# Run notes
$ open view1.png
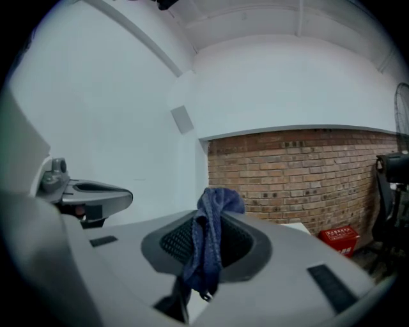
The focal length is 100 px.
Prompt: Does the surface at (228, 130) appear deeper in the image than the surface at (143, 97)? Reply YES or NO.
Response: YES.

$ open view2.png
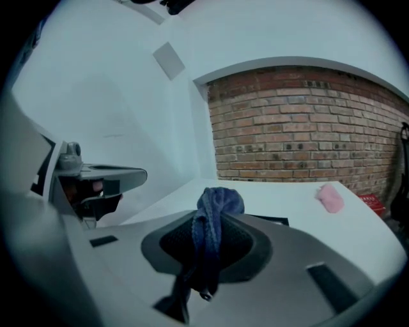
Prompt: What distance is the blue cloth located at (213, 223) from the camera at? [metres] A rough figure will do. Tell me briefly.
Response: 0.09 meters from the camera.

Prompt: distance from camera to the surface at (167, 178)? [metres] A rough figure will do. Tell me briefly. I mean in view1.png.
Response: Around 0.69 meters.

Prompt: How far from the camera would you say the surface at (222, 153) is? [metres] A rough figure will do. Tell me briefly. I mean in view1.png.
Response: It's 0.90 meters away.

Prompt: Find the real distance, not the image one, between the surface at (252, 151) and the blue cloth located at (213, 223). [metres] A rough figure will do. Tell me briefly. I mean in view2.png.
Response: 0.61 meters or so.

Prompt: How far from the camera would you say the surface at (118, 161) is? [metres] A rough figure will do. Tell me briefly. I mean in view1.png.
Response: I'd estimate 0.38 meters.

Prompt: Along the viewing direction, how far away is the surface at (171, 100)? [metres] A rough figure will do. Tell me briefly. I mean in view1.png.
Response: About 0.75 meters.

